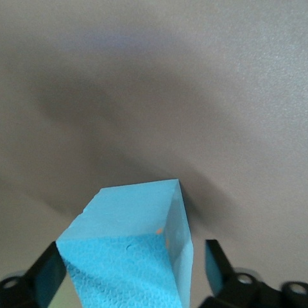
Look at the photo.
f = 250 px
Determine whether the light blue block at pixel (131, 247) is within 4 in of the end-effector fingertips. Yes.
